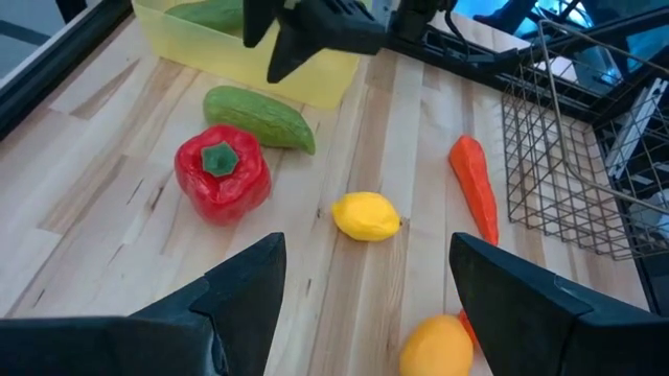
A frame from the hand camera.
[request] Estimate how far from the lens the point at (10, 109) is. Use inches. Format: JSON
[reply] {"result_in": 12.4}
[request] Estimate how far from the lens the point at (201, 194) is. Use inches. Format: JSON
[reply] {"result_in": 10.5}
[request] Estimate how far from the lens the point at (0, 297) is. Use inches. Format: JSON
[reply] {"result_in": 10.0}
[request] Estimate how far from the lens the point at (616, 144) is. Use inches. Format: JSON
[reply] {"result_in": 21.3}
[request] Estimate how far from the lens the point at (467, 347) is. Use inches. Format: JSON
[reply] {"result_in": 11.0}
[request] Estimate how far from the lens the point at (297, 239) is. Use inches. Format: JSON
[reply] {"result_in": 13.3}
